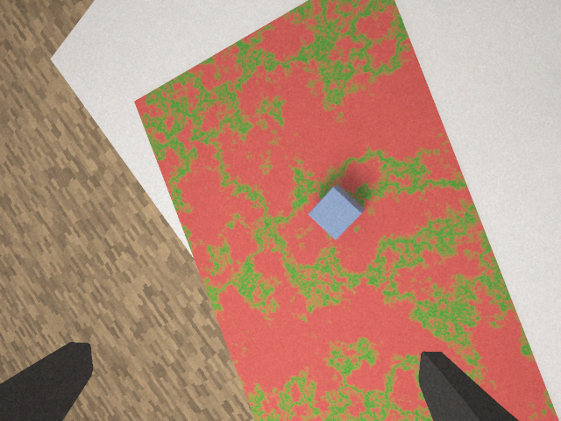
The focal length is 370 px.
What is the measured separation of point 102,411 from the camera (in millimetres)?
1343

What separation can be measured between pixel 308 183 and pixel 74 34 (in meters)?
0.361

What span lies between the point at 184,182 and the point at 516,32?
1.206 ft

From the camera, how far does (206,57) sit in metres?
0.418

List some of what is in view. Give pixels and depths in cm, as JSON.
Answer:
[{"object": "block", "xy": [336, 211], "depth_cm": 35.3}]

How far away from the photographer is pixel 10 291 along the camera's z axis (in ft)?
4.670

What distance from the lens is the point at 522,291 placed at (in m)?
0.346

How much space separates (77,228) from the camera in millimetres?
1289

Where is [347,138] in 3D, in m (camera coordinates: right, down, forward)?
(0.069, -0.075, 0.379)

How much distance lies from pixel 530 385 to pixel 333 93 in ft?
1.127

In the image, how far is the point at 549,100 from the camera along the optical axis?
32.4 cm

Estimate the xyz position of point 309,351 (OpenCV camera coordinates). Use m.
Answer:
(0.033, 0.160, 0.416)

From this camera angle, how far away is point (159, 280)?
47.48 inches

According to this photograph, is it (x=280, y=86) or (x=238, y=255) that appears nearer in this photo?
(x=280, y=86)

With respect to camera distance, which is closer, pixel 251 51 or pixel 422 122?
pixel 422 122

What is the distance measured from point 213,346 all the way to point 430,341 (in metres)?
0.925

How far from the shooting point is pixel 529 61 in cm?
32.6

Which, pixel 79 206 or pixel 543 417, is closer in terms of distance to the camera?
pixel 543 417
